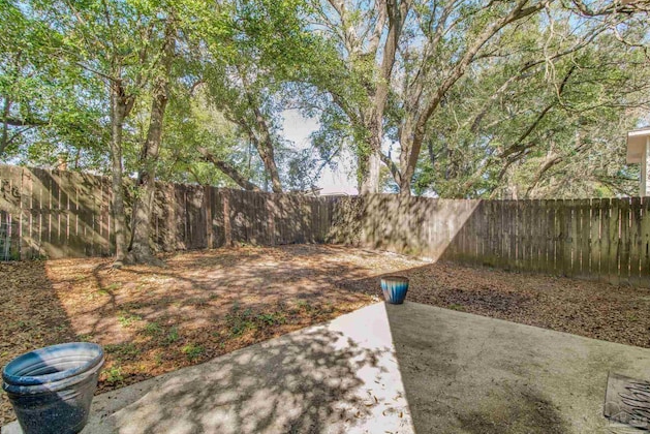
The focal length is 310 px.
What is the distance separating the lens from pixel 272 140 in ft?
39.6

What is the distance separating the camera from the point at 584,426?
1.69 m

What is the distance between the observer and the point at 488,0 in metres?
7.98

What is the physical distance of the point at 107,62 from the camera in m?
4.32

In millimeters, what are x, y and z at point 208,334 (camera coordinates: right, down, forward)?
(-1108, 1112, 2893)

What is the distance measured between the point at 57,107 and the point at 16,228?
7.39 feet

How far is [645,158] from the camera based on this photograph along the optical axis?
6.34 m

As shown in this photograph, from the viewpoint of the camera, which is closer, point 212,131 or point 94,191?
point 94,191

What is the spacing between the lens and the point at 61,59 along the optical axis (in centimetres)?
424

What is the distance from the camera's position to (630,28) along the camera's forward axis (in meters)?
7.37

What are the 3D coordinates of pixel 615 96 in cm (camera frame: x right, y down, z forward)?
(776, -322, 820)

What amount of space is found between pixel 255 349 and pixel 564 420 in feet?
6.99

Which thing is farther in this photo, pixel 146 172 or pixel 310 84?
pixel 310 84

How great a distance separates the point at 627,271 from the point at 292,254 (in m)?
6.16

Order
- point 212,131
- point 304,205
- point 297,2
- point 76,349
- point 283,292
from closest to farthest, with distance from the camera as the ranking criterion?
point 76,349 → point 283,292 → point 297,2 → point 304,205 → point 212,131

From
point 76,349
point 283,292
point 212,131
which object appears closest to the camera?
point 76,349

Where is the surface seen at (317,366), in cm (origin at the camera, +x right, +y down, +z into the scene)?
(-6, 113, 232)

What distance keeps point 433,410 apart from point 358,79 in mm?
7286

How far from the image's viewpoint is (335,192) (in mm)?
23314

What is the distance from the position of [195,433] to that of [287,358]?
92 cm

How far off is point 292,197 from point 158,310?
6.35 meters

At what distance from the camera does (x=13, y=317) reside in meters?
3.02
